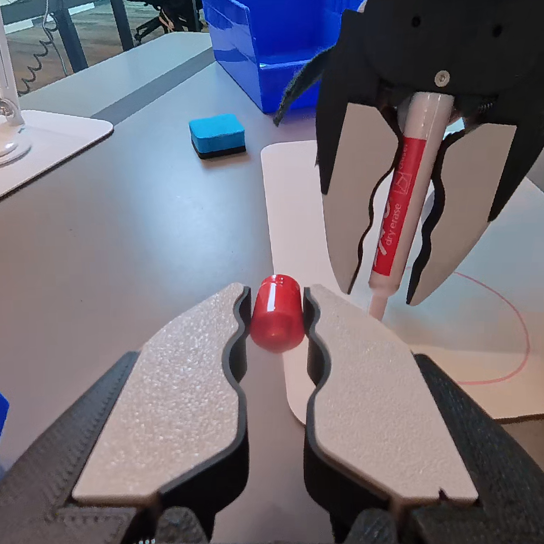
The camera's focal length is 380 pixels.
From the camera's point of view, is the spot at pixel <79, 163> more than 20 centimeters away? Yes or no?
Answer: yes
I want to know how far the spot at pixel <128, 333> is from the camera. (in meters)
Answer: 0.227 meters
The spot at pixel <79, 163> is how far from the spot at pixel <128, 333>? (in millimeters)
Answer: 254 millimeters
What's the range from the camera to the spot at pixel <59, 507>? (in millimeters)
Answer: 58 millimeters
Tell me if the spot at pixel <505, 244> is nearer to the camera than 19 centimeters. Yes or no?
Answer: no
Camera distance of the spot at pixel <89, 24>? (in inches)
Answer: 178.4 inches
